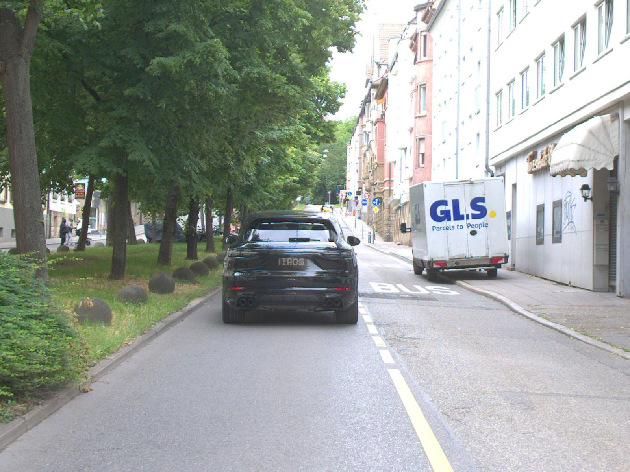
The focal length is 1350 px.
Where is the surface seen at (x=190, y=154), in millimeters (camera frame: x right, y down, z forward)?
(-2391, -1554, 26026)

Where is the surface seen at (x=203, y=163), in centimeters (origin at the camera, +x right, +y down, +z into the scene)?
(-235, -151, 2842)

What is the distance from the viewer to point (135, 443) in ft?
29.9

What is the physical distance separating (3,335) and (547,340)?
11878 mm

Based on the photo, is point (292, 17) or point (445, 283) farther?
point (445, 283)

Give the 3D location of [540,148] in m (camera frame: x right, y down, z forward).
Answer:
(6.46, -2.49, 38.63)

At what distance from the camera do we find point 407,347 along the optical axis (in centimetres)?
1727

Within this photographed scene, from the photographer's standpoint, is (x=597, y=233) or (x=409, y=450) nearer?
(x=409, y=450)

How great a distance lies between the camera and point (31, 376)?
9.63 meters

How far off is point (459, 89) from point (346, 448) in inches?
2320

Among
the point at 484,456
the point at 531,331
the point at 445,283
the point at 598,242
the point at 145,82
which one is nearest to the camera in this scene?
the point at 484,456

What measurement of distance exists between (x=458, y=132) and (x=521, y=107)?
23419 mm

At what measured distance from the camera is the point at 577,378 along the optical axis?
14.2 metres

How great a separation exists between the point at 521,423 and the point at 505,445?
135cm

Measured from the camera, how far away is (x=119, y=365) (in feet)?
44.4

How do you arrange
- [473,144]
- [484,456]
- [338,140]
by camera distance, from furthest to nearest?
[473,144] → [338,140] → [484,456]

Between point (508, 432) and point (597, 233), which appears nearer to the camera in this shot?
point (508, 432)

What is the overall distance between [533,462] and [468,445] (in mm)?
815

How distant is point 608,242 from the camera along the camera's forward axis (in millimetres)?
29916

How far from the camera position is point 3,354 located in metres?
9.36

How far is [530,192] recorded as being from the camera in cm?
4128

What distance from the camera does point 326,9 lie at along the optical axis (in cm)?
2794

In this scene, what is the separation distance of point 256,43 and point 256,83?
2.25 metres
